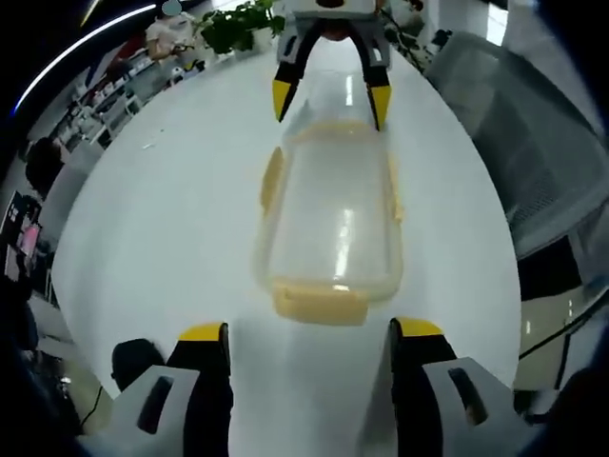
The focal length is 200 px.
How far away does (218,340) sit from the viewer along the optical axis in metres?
0.084

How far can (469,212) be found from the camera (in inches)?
5.94

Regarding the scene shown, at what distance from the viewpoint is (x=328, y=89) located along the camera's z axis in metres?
0.286

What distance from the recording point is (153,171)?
254mm

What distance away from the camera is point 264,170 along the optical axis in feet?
0.674

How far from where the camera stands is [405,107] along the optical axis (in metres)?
0.240

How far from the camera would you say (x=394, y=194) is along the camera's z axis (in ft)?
0.550

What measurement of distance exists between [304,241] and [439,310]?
12.1cm

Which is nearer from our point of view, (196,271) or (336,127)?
(196,271)

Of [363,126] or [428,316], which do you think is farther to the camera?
[363,126]

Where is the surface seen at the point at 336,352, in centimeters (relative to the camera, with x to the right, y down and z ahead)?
(1.8, 8.4, 11.9)

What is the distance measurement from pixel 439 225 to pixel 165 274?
0.265m

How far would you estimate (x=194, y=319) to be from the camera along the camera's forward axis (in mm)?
140

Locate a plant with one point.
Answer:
(239, 23)

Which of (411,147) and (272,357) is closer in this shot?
(272,357)

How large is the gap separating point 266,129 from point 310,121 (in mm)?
59

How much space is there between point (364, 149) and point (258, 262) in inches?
6.16

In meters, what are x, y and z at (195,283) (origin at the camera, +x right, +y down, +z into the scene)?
(-0.102, 0.048, 0.156)
